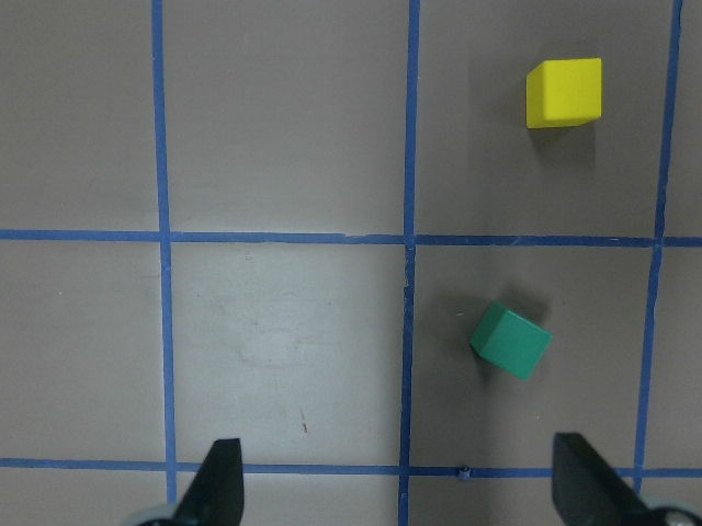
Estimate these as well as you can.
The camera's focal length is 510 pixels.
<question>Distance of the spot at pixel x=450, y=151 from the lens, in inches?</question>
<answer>Somewhere near 19.0 in.</answer>
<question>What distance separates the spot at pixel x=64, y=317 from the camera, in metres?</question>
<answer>Close to 0.503 m.</answer>
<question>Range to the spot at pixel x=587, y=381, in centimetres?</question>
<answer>Looks like 51.0 cm.</answer>
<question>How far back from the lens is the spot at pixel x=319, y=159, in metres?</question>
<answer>Roughly 0.484 m.</answer>
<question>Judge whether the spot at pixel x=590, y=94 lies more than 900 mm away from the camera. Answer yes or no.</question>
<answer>no</answer>
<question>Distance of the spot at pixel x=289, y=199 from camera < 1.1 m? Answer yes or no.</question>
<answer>yes</answer>
